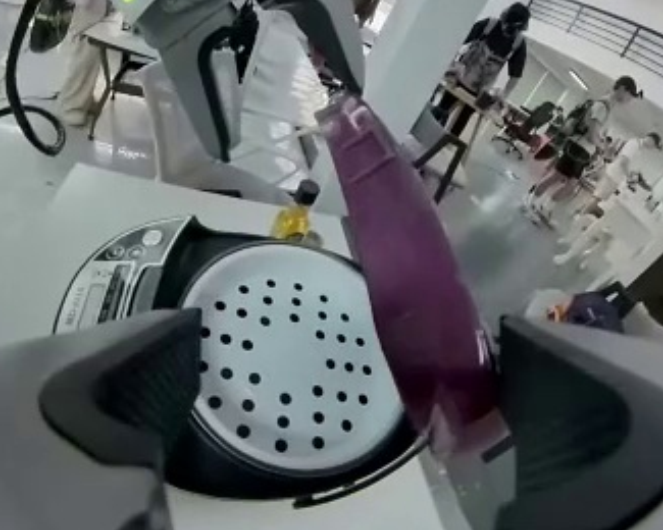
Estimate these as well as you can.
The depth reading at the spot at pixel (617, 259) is 2.12 m.
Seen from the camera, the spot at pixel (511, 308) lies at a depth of 1.88 m.
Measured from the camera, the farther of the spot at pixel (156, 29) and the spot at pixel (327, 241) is the spot at pixel (327, 241).
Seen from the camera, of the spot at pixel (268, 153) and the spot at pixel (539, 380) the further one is the spot at pixel (268, 153).
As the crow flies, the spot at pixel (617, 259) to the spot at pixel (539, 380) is 3.17 m.
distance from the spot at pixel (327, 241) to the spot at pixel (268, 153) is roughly 0.88 m
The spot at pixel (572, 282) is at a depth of 2.34 m.
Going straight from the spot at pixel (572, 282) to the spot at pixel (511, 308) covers 1.04 m.
